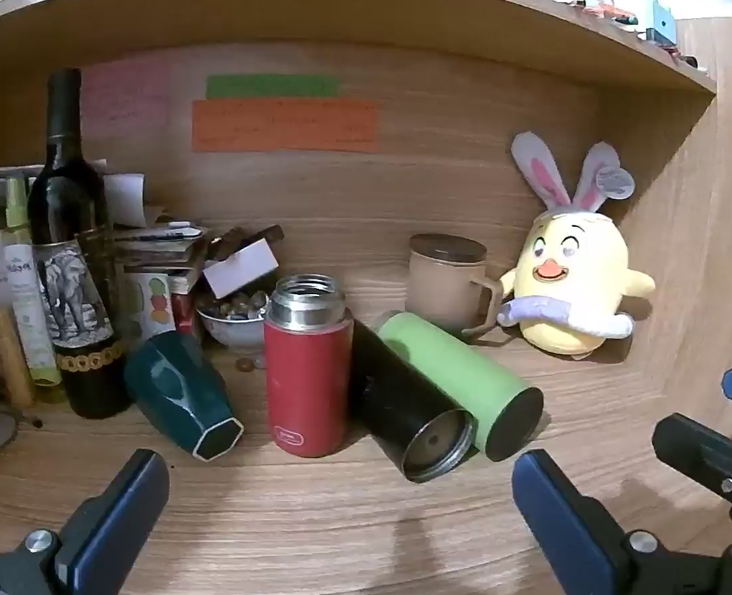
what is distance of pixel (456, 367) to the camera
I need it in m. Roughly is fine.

About 0.33 metres.

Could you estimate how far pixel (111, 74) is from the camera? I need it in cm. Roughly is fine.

I'd say 36 centimetres.

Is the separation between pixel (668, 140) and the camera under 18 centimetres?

no

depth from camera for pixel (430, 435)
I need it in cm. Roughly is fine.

Pixel (430, 435) sits about 27 centimetres away.

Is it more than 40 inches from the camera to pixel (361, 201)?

no

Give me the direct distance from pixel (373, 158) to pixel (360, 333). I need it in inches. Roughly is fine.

Close to 9 inches.

